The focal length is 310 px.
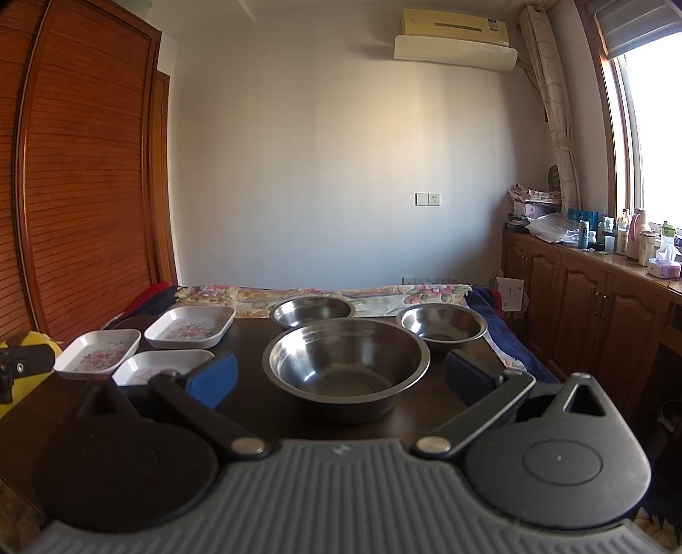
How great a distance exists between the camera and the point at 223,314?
550 millimetres

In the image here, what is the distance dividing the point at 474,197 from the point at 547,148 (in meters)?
0.764

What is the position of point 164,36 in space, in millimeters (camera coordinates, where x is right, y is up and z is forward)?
(-1424, 1938, 1630)

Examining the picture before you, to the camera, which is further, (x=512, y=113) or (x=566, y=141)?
(x=512, y=113)

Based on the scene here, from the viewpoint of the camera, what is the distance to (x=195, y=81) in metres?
1.915

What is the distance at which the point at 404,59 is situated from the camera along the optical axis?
1.784m

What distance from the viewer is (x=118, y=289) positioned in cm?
104.0

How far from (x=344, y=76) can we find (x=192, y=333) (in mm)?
2077

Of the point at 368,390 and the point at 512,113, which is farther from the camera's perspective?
the point at 512,113

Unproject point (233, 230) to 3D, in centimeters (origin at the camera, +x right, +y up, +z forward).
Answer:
(-80.6, 36.0, 219.7)

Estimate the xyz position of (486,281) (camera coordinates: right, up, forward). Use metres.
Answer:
(1.059, -0.013, 2.181)

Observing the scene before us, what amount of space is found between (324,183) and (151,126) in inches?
47.80

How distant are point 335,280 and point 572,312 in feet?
5.110

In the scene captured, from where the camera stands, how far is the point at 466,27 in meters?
1.533

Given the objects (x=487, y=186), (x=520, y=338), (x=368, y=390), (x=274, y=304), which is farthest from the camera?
(x=487, y=186)

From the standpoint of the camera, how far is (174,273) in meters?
2.258

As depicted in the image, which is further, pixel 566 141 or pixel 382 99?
pixel 382 99

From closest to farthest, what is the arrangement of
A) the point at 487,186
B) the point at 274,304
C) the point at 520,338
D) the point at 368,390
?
the point at 368,390 < the point at 274,304 < the point at 520,338 < the point at 487,186

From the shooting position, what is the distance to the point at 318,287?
2266 millimetres

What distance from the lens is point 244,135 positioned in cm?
202.1

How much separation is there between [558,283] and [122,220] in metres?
2.081

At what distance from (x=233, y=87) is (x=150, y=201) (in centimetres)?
129.3

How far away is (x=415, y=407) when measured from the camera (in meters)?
0.315
